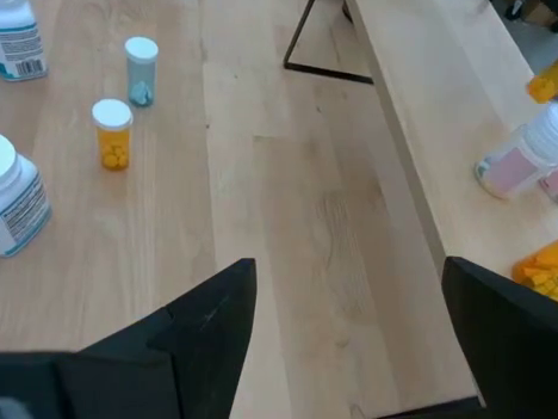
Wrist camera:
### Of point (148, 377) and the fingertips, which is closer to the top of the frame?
the fingertips

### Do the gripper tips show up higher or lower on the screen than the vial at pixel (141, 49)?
lower

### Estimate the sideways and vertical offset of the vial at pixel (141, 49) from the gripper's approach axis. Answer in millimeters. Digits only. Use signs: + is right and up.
(-157, 66)

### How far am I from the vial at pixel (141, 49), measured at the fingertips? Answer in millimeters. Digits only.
308

